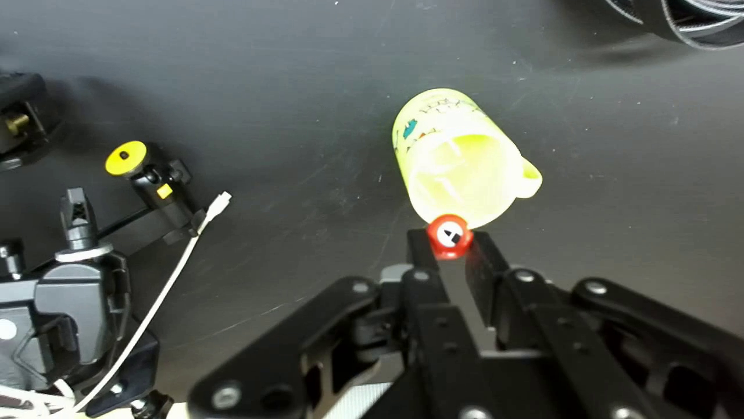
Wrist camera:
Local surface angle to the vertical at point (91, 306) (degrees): 74 deg
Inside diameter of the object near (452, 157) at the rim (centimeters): 8.0 cm
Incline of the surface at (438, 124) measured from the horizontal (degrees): 89 deg
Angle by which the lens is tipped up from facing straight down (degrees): 34 deg
